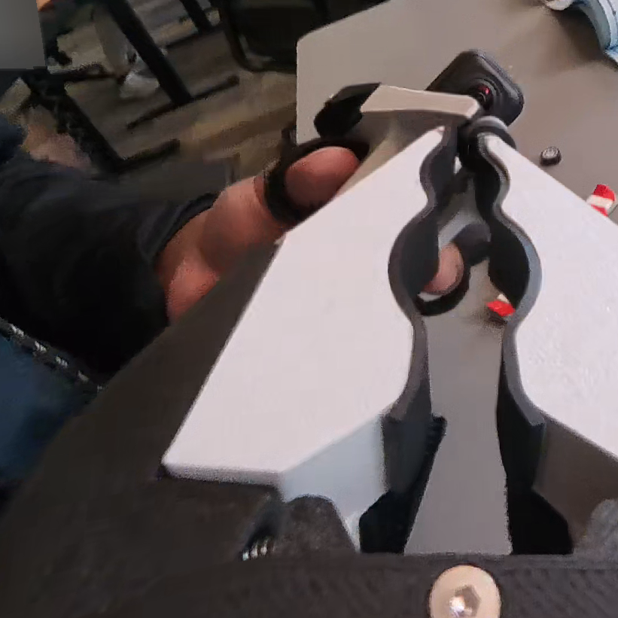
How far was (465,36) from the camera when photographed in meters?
0.581

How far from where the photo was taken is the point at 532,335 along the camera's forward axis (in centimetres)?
7.8

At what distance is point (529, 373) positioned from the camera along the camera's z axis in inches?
2.91

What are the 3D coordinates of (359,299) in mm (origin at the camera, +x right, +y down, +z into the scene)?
(8, -2, 88)

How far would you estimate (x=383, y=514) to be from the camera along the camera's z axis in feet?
0.979

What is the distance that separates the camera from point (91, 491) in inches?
2.92

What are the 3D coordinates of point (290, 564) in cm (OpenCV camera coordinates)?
(0.0, 2.1, 6.0)

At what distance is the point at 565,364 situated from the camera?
0.241 feet

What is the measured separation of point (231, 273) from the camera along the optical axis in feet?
0.311

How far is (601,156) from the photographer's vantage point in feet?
1.227

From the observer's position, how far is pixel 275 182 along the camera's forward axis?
22.5 cm
